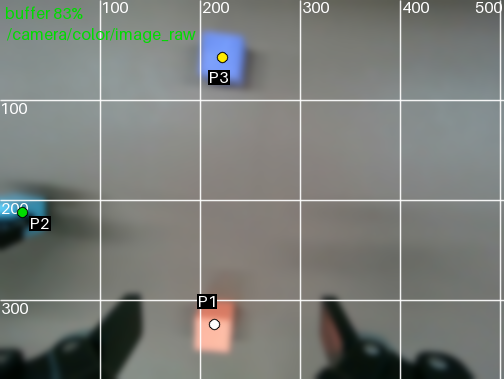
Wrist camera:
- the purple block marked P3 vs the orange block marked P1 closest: purple block
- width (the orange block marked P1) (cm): 6.7
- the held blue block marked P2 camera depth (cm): 49.4
